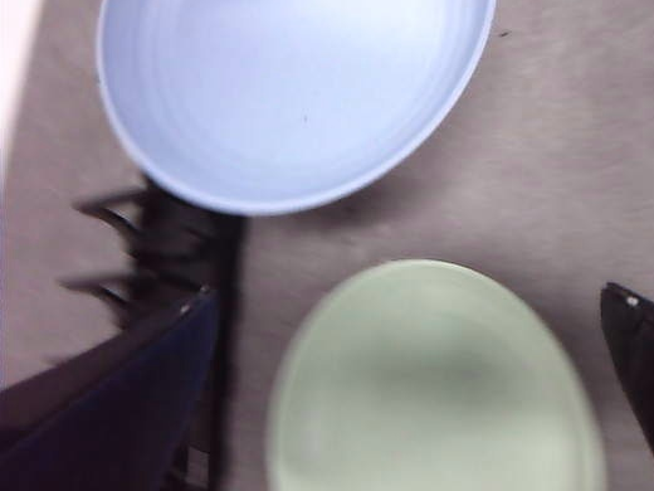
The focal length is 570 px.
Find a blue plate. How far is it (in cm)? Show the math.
Pixel: (294, 39)
Opposite edges: (96, 51), (482, 51)
Size in the image = 482 − 96 = 386 px
Real size ≈ 19.2 cm
Depth = focal length × real size ÷ size in the image = 570 × 19.2 ÷ 386 = 28.4 cm
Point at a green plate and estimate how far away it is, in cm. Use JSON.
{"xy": [433, 383], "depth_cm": 34.1}
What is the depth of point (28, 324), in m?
0.578
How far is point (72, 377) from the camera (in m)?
0.070
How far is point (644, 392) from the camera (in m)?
0.084
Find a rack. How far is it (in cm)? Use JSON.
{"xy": [162, 251], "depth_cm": 45.1}
